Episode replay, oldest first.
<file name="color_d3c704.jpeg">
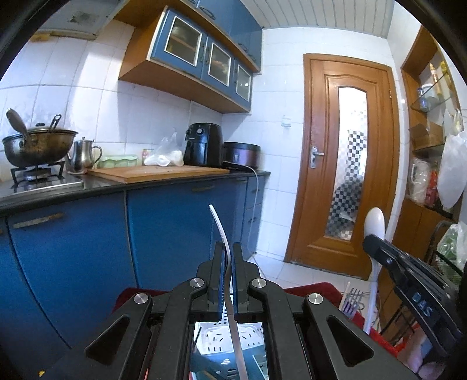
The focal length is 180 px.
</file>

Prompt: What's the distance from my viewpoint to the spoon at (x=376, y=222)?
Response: roughly 13.5 cm

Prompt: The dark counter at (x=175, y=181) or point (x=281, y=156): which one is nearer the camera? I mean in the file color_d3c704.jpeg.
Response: the dark counter at (x=175, y=181)

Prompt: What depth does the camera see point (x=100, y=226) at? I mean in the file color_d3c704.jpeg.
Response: roughly 40.2 cm

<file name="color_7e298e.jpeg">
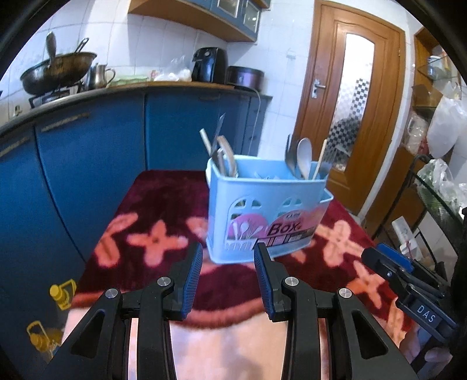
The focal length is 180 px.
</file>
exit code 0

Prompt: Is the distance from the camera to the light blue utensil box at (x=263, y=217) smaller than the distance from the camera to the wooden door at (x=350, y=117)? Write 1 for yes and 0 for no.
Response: 1

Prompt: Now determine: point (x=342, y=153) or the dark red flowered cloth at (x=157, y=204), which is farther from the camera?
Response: point (x=342, y=153)

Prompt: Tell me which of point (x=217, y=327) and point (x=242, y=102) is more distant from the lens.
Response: point (x=242, y=102)

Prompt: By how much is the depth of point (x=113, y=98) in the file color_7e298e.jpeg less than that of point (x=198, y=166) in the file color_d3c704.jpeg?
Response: 65.3 cm

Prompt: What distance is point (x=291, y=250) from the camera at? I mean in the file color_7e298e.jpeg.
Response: roughly 28.8 cm

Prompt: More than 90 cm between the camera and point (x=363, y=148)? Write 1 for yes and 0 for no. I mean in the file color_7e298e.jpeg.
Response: 1

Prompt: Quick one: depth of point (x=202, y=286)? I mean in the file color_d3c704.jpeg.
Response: roughly 7.6 cm

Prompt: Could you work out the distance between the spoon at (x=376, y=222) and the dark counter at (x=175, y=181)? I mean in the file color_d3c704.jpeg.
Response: roughly 60.2 cm

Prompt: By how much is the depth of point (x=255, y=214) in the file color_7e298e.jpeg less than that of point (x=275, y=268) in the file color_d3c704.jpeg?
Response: 123.4 cm

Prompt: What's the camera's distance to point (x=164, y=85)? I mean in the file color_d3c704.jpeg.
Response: roughly 89.2 cm

